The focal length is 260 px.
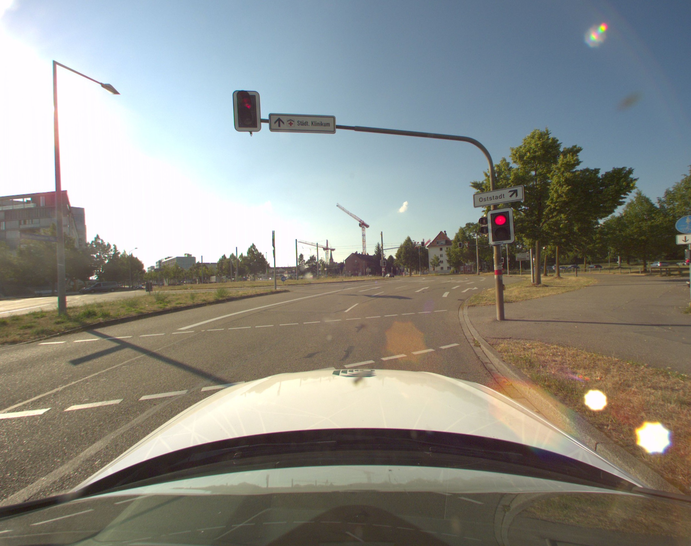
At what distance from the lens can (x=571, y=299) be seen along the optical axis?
415 inches

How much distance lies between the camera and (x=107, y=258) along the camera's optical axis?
188 ft

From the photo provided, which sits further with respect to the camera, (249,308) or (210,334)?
(249,308)

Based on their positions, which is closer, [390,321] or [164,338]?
[164,338]

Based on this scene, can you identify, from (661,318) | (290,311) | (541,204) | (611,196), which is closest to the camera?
(661,318)

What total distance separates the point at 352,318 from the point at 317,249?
178 feet

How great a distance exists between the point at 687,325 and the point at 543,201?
36.9 feet

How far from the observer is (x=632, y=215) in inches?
1095

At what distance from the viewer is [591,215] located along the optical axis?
44.4 feet

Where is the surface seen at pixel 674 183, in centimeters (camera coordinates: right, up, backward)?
(2459, 659, -1960)

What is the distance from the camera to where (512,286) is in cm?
1764

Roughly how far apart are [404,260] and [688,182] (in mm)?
59499

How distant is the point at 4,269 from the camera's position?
130ft

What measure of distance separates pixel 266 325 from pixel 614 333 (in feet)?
27.2

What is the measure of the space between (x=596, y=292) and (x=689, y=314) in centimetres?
609

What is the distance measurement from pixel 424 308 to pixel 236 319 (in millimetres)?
7050

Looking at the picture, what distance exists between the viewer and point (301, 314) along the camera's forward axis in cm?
966

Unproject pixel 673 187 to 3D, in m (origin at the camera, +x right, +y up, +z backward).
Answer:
(25.58, 6.57, -20.45)

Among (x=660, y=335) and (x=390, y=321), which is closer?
(x=660, y=335)

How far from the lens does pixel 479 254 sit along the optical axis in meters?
61.9

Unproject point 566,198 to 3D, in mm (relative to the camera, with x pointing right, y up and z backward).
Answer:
(11132, 3730, -13320)

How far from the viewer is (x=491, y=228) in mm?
62337

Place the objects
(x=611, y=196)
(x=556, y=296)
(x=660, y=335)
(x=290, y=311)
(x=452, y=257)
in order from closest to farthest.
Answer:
(x=660, y=335), (x=290, y=311), (x=556, y=296), (x=611, y=196), (x=452, y=257)
